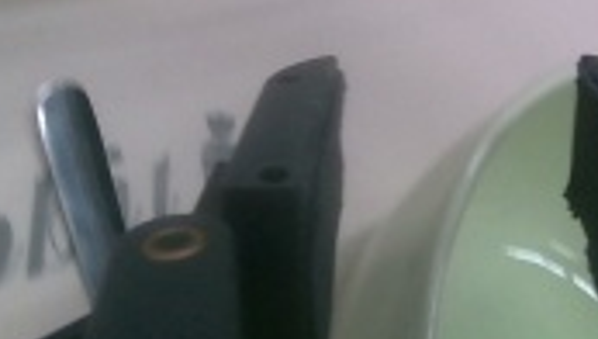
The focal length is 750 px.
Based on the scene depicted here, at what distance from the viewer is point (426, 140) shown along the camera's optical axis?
186 millimetres

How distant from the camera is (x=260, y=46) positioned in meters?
0.170

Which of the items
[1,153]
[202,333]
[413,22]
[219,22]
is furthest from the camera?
[413,22]

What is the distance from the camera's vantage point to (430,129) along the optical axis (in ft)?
0.617

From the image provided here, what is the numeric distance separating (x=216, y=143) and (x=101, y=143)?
0.023m

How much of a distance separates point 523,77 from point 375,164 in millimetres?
63

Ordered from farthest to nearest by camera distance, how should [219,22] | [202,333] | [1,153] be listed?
[219,22] → [1,153] → [202,333]

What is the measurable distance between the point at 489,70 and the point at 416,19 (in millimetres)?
27

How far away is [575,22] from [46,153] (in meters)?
0.166

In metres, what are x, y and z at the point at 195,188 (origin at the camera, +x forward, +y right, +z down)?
(0.154, -0.020, 0.003)

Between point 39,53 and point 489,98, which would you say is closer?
point 39,53

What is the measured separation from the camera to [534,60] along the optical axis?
214 millimetres

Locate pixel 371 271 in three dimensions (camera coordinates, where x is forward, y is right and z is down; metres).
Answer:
(0.161, 0.016, 0.021)

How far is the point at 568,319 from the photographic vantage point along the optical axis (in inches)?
7.14

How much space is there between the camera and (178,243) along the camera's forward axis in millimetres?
71

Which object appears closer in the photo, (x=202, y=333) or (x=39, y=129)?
(x=202, y=333)

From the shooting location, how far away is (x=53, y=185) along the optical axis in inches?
5.57

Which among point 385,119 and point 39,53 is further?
point 385,119

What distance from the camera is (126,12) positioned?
15.5 cm

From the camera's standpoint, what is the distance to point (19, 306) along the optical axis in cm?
13.4

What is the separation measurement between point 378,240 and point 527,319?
4.2 cm

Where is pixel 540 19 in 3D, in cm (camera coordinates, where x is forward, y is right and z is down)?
(22.0, 7.4, -4.6)
